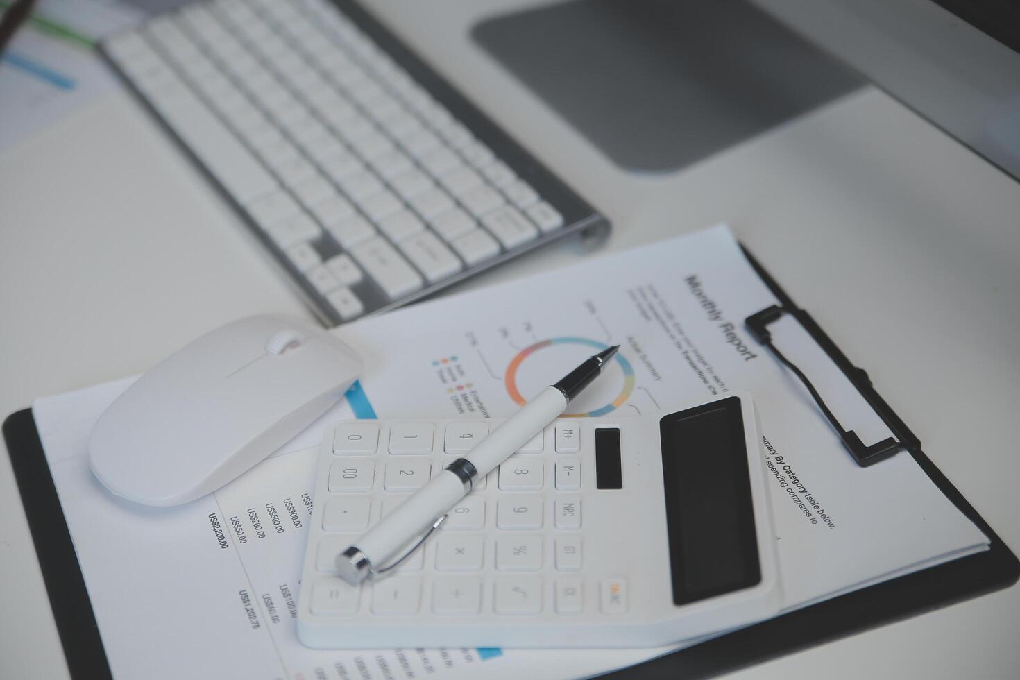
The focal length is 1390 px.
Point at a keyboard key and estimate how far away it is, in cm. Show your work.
Position in the image: (386, 268)
Edges: (360, 243), (414, 291)
Span in the image = √((414 - 360)² + (291 - 243)²) = 72 px
Actual span ≈ 2.9 cm
Distance from the camera = focal length · actual span / span in the image = 1390 · 2.9 / 72 = 56.0 cm
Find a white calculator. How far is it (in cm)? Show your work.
Position in the image: (551, 536)
Edges: (306, 553), (767, 516)
Span in the image = √((767 - 306)² + (553 - 516)²) = 462 px
Actual span ≈ 15.1 cm
Distance from the camera = focal length · actual span / span in the image = 1390 · 15.1 / 462 = 45.4 cm
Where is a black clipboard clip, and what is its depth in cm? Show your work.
Position in the image: (852, 374)
Edges: (764, 309), (896, 449)
Span in the image = √((896 - 764)² + (449 - 309)²) = 192 px
Actual span ≈ 7.0 cm
Distance from the camera = focal length · actual span / span in the image = 1390 · 7.0 / 192 = 50.7 cm
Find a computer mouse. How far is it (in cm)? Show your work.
Position in the image: (217, 408)
Edges: (97, 475), (342, 343)
Span in the image = √((342 - 97)² + (475 - 343)²) = 278 px
Actual span ≈ 9.8 cm
Distance from the camera = focal length · actual span / span in the image = 1390 · 9.8 / 278 = 49.0 cm
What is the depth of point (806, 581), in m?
0.455
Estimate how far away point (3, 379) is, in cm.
53.9
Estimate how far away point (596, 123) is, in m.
0.652
